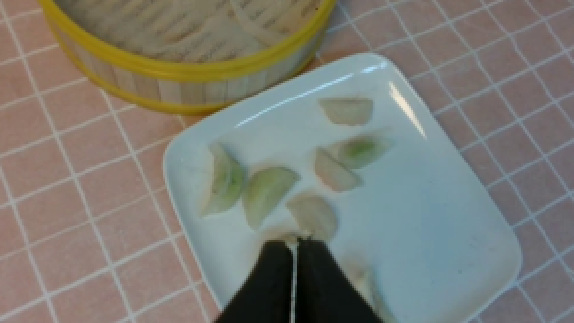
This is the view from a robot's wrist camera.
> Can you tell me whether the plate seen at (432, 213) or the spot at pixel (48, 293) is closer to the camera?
spot at pixel (48, 293)
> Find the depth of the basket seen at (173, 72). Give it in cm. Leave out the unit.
38.1
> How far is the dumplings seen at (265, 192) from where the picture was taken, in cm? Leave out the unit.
41.0
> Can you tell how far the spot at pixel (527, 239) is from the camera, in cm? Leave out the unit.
45.5
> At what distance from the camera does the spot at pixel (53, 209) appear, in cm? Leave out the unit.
40.1
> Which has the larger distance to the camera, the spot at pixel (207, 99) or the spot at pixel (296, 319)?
spot at pixel (207, 99)
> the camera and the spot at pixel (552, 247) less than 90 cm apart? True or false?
true
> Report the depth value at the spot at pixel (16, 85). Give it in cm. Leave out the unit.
43.1
